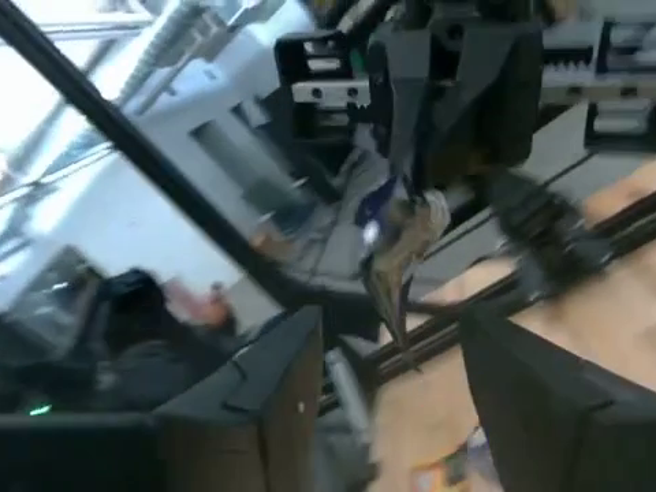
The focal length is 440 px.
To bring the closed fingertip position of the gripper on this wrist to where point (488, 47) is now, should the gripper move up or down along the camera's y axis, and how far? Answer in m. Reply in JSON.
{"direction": "up", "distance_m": 0.098}

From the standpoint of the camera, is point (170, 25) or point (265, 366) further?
point (170, 25)

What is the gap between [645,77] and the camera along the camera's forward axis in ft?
0.571

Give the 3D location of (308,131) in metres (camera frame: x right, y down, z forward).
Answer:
(-0.011, -0.065, 0.255)

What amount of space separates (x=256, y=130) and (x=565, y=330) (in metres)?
4.673

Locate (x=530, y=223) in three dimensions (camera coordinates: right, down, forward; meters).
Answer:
(0.277, -0.031, 0.587)

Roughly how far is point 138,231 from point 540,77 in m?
4.892

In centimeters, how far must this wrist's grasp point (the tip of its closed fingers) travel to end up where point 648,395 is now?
5.6

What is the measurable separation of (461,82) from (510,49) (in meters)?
0.024

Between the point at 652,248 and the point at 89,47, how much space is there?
4.532 m

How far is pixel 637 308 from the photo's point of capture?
19.84 inches

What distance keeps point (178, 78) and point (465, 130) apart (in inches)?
197.95

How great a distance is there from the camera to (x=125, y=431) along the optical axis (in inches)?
1.38

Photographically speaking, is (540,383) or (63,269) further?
(63,269)

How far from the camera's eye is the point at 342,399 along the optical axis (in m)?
0.714

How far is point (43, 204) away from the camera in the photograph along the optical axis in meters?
4.304

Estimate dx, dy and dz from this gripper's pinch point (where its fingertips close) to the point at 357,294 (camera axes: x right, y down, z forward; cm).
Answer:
(3.0, 5.6, 58.2)

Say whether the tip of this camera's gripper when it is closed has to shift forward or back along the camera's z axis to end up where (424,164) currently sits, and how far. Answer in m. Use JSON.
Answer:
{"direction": "forward", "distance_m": 0.044}

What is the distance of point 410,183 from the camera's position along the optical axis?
15.5 centimetres

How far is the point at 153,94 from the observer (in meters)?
4.601

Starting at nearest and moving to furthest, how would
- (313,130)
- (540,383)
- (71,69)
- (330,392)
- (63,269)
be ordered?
(540,383) → (313,130) → (71,69) → (330,392) → (63,269)

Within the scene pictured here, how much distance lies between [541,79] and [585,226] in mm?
550

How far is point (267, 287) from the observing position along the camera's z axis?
27.07 inches

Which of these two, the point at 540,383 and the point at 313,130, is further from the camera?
the point at 313,130

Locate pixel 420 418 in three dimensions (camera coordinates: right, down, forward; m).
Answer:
(0.133, 0.248, 0.626)

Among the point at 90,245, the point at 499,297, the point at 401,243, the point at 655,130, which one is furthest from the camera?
the point at 90,245

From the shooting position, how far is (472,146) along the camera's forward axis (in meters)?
0.177
